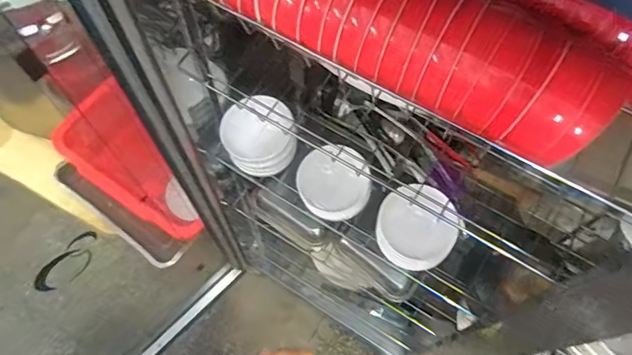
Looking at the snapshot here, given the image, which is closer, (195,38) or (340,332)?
(195,38)

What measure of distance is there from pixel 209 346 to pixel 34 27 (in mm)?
1013

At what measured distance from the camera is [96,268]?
1594 mm

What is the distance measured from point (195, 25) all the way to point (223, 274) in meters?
0.939

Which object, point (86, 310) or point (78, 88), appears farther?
point (86, 310)

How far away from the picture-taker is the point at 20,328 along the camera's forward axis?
1520 millimetres

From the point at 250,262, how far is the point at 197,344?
324 millimetres

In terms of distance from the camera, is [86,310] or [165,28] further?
[86,310]

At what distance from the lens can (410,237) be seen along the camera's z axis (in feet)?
2.401

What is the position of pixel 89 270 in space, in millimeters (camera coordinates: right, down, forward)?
(-757, 310, 1582)

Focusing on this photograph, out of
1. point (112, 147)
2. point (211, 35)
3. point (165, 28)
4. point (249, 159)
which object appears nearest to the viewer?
point (165, 28)

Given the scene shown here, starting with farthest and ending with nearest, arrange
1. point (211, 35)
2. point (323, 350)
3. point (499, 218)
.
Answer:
point (323, 350), point (499, 218), point (211, 35)

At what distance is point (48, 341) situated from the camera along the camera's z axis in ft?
4.958

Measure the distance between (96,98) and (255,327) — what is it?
81.0 centimetres

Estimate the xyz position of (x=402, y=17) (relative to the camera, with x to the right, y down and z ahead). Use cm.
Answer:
(10.7, -19.9, 59.0)

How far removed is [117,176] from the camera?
1.165 meters

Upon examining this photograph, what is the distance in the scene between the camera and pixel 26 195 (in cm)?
169.8

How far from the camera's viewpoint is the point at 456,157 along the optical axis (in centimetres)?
80.9

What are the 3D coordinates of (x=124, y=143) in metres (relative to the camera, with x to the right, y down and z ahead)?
(-0.481, -0.086, 1.186)

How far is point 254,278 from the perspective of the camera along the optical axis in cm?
145.2

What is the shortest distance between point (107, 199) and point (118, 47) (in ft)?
2.461

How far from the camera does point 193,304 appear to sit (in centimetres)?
137.6

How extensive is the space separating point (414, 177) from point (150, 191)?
0.681 m
